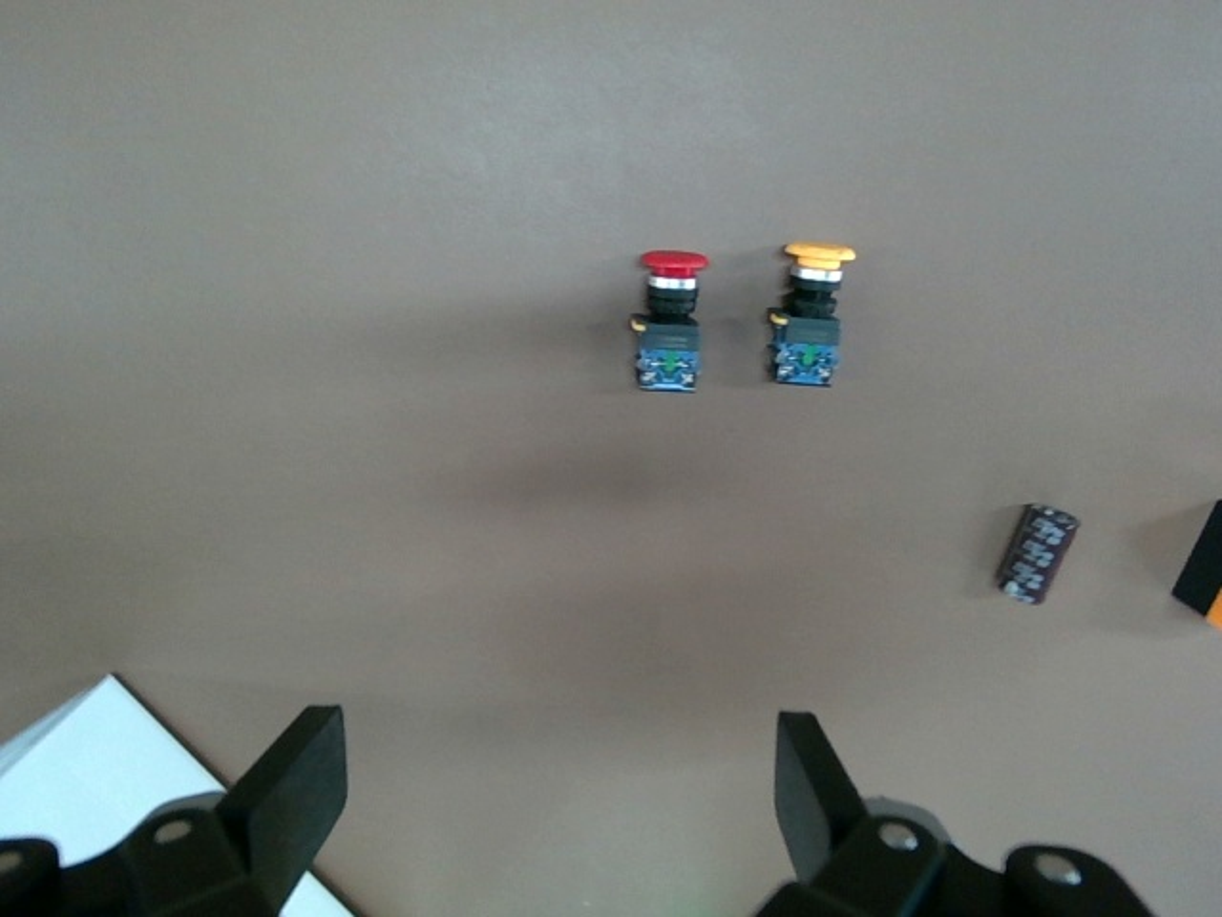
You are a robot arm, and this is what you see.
Input: Check the length of the black cylinder. (in cm) Roughly is fine. Number only.
Output: 7
